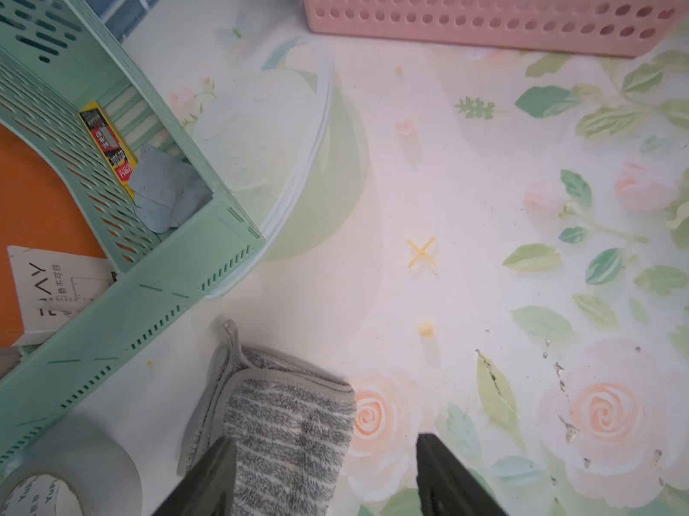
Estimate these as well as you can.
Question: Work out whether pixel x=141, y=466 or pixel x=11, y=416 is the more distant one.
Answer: Pixel x=141, y=466

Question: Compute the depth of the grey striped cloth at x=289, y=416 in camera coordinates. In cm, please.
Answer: 23.1 centimeters

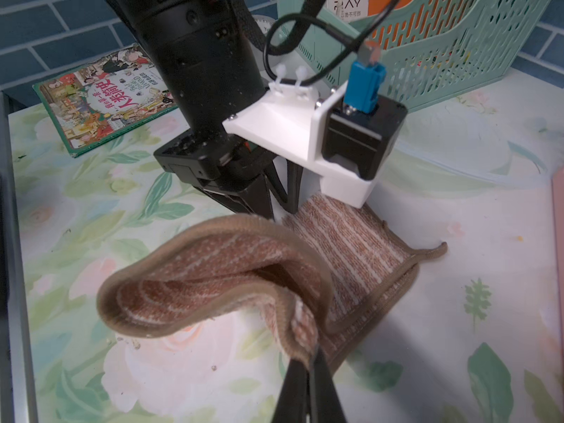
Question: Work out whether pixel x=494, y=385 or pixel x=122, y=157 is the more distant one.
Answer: Pixel x=122, y=157

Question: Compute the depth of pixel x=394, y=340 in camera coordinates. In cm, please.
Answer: 18.2 centimeters

